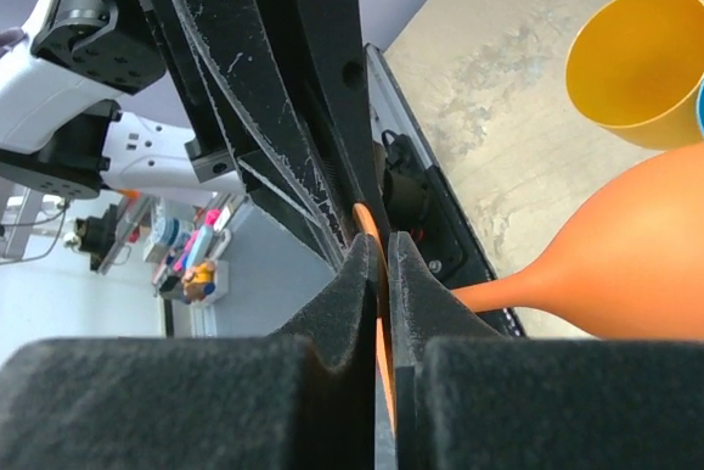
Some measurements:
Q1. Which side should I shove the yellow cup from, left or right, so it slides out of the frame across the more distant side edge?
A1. right

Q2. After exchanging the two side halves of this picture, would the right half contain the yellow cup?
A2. no

